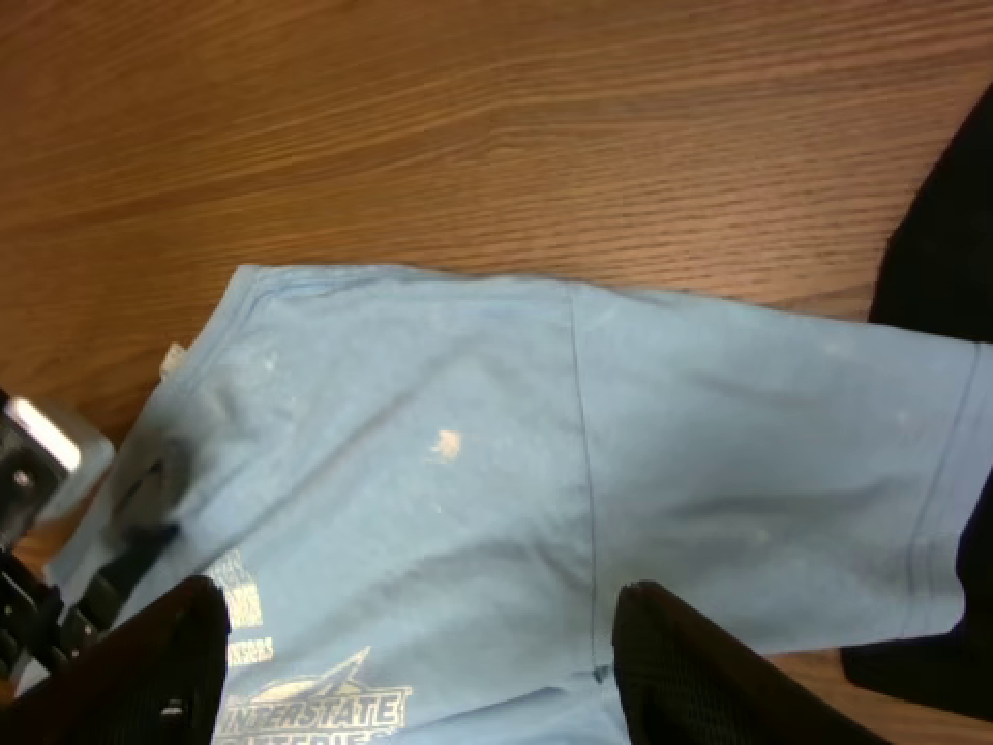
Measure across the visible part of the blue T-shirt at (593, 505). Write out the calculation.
Real size: about 43.8 cm
Edge pixels: (94, 505), (973, 505)
Apparent size = 973 - 94 = 879 px
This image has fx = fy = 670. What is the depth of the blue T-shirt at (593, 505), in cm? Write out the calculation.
Depth = focal length * real size / apparent size = 670 * 43.8 / 879 = 33.4 cm
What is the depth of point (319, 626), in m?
0.35
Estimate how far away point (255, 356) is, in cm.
37.2
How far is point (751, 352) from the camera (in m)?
0.28
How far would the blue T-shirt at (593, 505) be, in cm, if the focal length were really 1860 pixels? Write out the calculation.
Depth = focal length * real size / apparent size = 1860 * 43.8 / 879 = 92.7 cm
